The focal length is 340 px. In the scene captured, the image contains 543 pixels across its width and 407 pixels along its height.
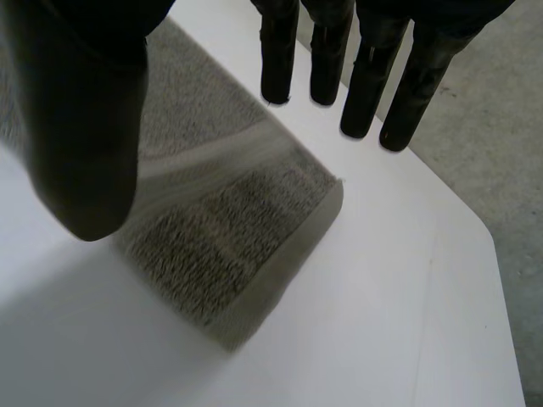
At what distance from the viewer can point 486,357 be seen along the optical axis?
31.0 cm

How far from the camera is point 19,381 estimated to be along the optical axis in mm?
110

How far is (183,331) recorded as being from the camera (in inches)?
5.99

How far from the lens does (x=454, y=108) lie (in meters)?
0.556

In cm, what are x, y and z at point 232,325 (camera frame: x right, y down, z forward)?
(-1.8, 6.3, 16.9)

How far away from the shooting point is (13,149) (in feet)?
0.535

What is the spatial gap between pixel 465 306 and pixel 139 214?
1.093 feet

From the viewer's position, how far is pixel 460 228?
19.12 inches

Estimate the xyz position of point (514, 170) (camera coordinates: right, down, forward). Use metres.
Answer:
(0.408, -0.050, 0.549)

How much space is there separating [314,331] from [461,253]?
0.318 metres

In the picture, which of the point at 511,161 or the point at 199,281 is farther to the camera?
the point at 511,161

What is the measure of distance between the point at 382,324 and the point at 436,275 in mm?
137

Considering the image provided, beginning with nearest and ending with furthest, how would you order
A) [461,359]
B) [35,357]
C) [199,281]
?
[35,357] → [199,281] → [461,359]

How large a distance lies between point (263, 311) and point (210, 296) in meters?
0.032

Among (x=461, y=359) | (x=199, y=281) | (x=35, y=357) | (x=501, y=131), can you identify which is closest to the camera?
(x=35, y=357)

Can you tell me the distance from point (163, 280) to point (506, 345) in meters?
0.383

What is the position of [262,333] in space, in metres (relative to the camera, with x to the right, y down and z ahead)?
(-0.003, 0.070, 0.176)

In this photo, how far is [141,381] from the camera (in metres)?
0.130

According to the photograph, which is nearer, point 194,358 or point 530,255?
point 194,358

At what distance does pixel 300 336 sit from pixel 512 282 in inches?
24.27

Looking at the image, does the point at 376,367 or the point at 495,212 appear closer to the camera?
the point at 376,367

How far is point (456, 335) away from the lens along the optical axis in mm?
298

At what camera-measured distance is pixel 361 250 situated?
280 millimetres
